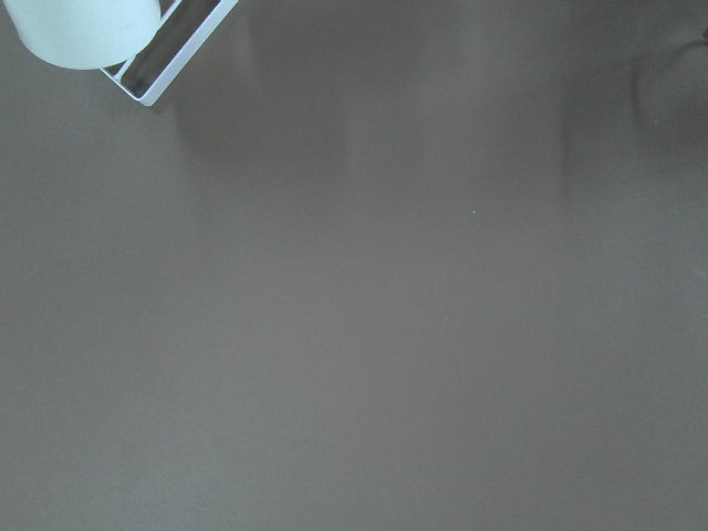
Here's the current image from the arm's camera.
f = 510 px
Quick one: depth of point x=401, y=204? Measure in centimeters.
35.2 centimeters from the camera.
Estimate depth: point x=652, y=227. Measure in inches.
13.2 inches from the camera.
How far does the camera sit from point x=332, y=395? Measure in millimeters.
Looks like 357 millimeters.
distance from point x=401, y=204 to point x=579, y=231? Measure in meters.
About 0.119 meters.
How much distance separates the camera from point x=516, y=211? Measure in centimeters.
Roughly 34.4 centimeters from the viewpoint.
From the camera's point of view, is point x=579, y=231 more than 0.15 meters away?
yes
